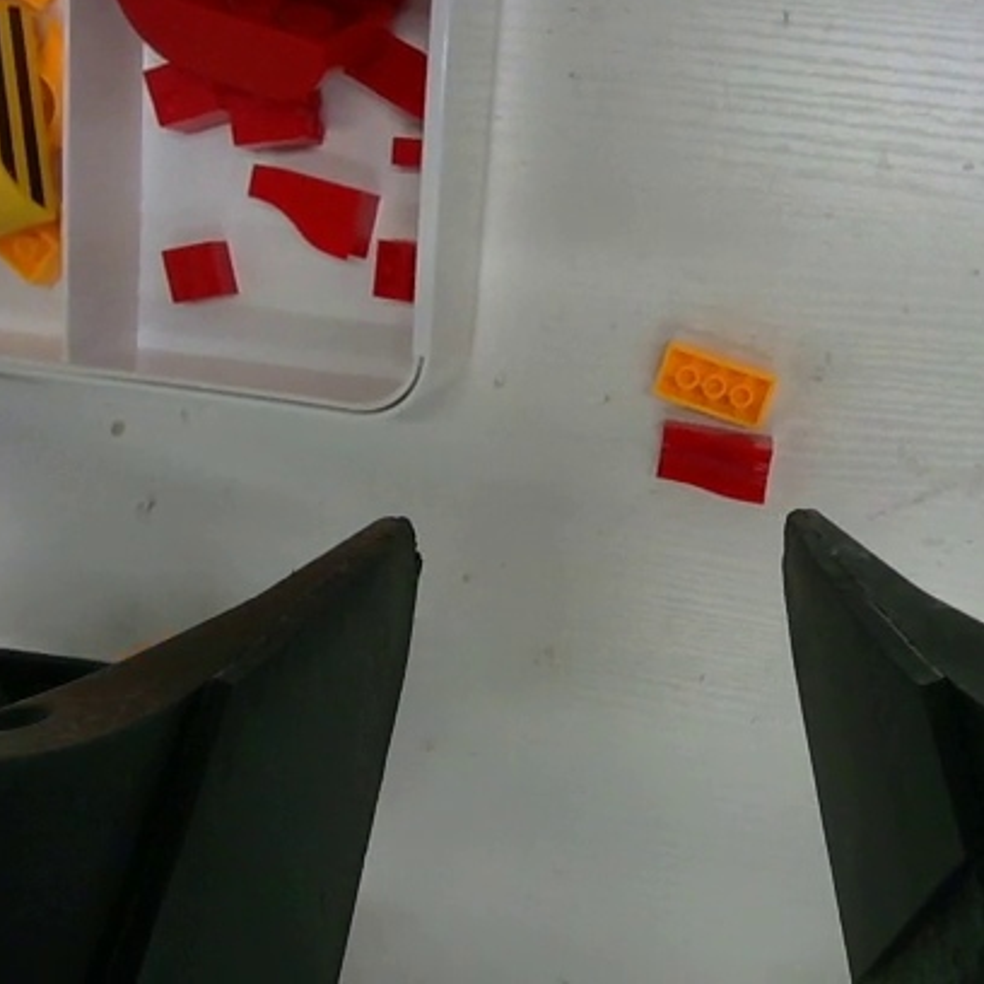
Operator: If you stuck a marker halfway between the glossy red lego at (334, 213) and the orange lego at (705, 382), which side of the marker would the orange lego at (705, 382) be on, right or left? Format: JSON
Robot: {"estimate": "right"}
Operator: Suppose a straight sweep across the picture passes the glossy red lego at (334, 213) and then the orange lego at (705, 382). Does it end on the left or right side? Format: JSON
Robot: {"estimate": "right"}
